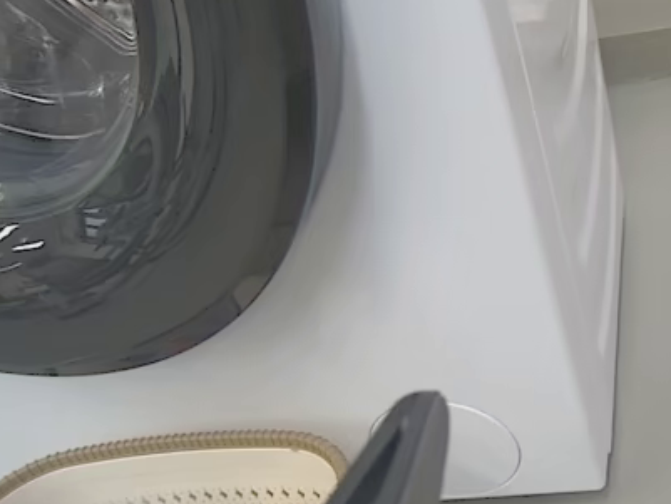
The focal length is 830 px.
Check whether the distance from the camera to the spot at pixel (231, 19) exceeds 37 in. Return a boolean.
False
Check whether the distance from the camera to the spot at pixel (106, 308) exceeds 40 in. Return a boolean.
False
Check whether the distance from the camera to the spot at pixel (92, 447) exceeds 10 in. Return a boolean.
True
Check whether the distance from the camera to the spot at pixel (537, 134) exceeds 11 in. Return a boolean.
True
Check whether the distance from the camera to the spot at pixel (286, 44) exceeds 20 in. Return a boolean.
False
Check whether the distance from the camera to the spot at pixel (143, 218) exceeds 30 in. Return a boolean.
False
